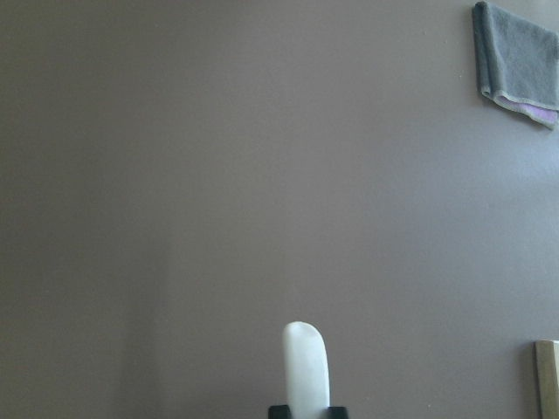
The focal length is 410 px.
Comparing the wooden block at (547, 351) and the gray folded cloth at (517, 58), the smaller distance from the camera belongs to the wooden block.
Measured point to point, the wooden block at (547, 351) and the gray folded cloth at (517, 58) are 12 in apart.
